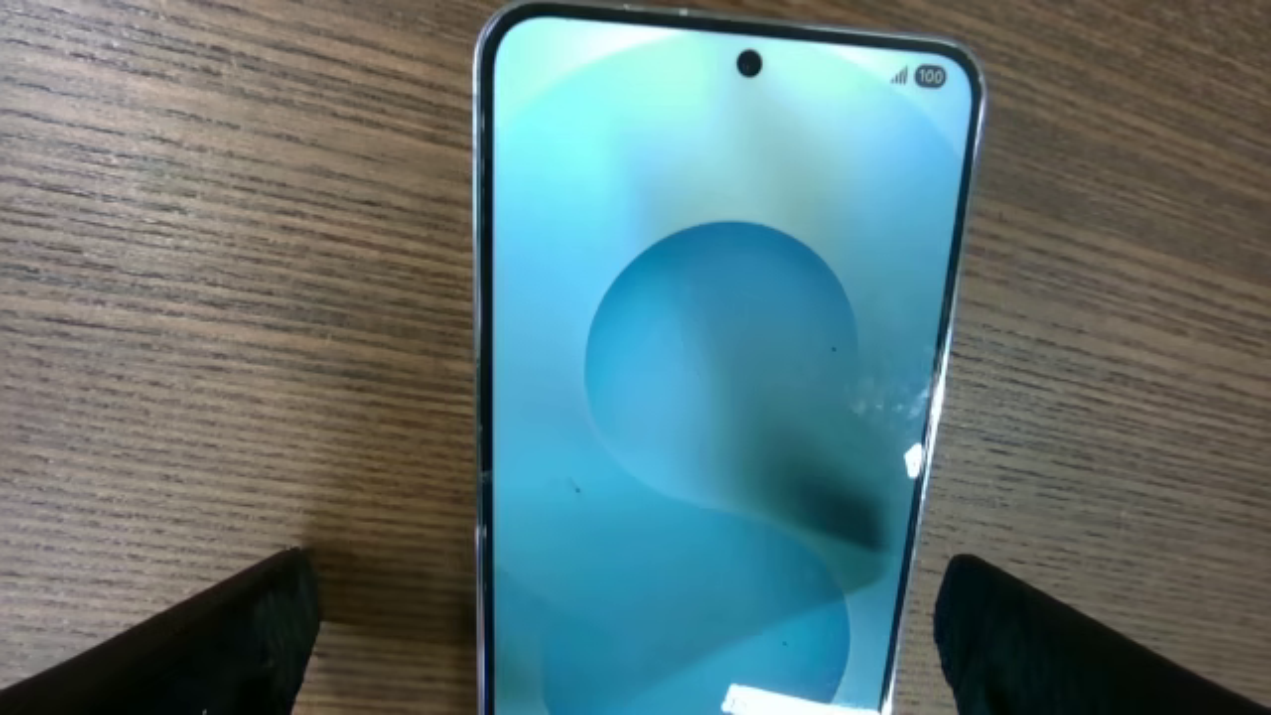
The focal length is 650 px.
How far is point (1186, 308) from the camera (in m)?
0.12
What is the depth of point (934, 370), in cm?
10.0
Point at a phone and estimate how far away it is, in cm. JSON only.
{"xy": [725, 167], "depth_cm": 8.7}
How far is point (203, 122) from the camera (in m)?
0.08
